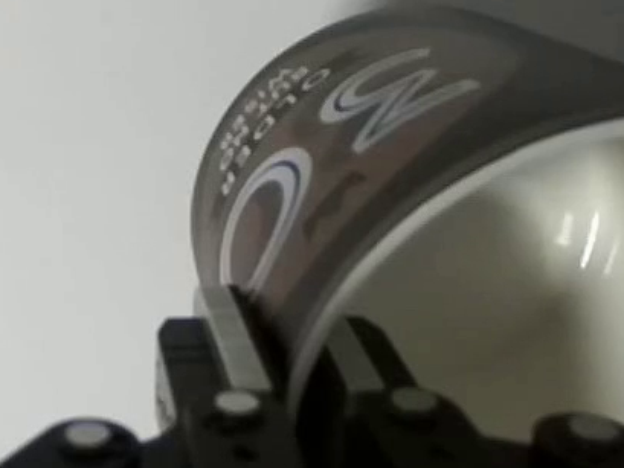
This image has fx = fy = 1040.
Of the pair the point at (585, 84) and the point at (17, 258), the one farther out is the point at (17, 258).
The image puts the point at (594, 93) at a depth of 0.156 m.
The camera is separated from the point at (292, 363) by 0.149 m.
